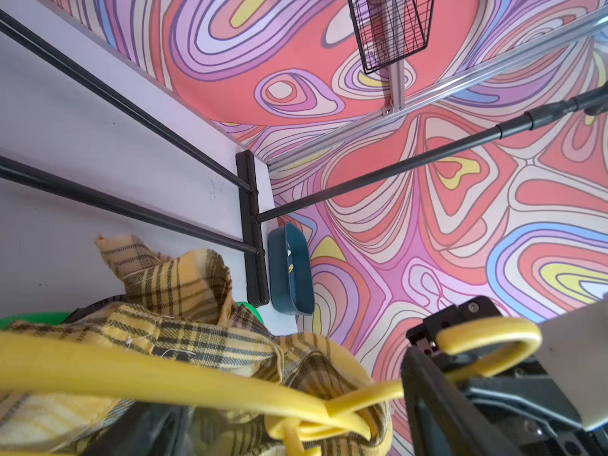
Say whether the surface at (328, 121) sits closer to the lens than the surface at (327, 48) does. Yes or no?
no
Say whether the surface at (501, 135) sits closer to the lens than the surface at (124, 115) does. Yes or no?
no
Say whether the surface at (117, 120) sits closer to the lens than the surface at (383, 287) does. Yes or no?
yes
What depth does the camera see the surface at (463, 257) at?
685 millimetres
